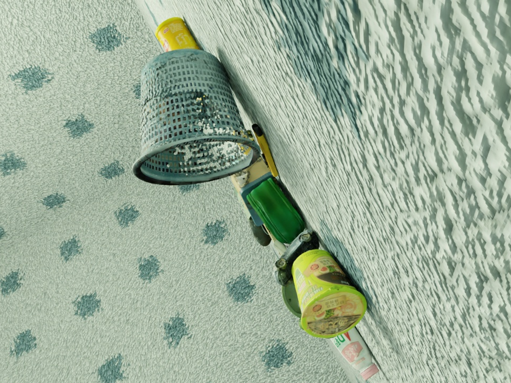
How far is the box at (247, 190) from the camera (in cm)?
110.1
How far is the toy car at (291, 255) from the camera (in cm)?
90.8
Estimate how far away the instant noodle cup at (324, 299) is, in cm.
83.7
